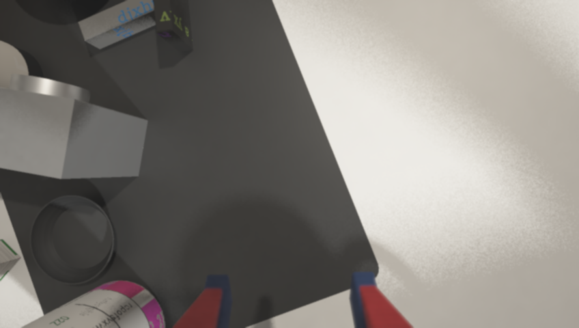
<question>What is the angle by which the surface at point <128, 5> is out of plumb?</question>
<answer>90°</answer>
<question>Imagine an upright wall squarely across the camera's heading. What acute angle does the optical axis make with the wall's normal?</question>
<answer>85°</answer>
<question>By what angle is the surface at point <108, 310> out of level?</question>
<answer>90°</answer>
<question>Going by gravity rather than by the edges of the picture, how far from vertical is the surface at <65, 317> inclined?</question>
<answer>0°</answer>
